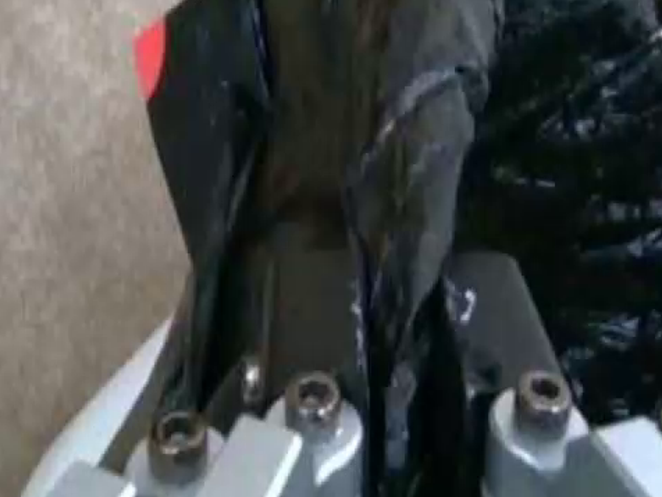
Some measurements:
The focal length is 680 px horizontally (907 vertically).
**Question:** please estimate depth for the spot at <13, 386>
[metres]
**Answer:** around 0.335 metres

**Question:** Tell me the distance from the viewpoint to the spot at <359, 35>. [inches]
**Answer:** around 5.1 inches

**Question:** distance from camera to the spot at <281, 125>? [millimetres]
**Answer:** around 141 millimetres

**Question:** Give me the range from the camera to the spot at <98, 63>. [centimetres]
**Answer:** around 41.7 centimetres

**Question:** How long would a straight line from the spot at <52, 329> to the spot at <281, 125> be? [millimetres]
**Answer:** around 258 millimetres

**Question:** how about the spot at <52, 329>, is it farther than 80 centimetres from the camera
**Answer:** no

